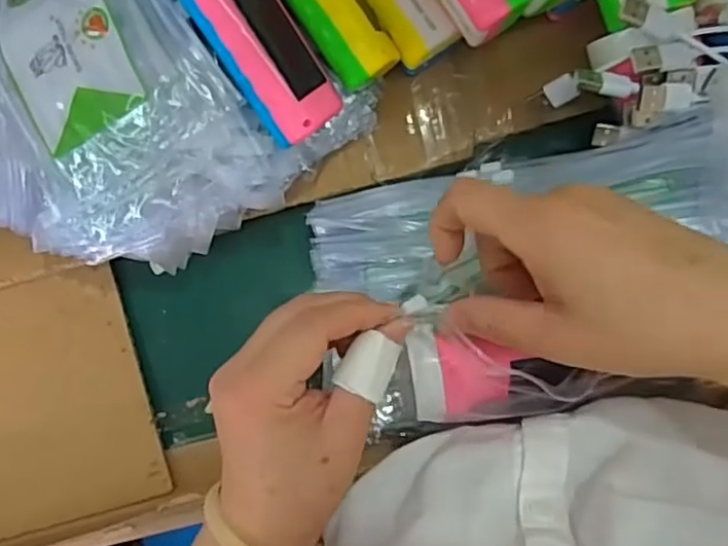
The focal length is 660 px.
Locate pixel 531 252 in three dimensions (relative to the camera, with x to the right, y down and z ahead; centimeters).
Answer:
(6.9, -0.9, 28.0)

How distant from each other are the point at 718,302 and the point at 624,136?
0.464 feet

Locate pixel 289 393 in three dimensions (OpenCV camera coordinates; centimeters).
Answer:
(-3.2, 5.0, 27.4)

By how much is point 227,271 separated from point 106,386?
112 mm

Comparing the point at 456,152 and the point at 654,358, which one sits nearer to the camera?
the point at 654,358

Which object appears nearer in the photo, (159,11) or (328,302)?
(328,302)

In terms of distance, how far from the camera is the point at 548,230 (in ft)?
0.900

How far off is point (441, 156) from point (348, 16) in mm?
102

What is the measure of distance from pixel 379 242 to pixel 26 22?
243 millimetres

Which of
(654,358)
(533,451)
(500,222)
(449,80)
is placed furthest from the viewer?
(449,80)

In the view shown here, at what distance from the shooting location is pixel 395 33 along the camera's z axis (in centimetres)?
37.6

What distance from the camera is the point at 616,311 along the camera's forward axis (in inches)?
10.29

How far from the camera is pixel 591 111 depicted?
399 millimetres

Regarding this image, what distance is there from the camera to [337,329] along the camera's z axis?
0.288 metres

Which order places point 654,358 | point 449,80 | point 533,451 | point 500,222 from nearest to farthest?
point 654,358, point 500,222, point 533,451, point 449,80

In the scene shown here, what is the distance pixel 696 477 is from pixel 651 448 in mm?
21

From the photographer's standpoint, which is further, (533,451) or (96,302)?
(96,302)

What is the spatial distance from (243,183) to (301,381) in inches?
5.62

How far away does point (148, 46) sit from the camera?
0.343 metres

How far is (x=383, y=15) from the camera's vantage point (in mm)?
376

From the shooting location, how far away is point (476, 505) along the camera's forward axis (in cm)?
31.5

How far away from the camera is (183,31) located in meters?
0.339

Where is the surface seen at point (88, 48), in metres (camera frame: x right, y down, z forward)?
(-0.153, -0.125, 0.351)
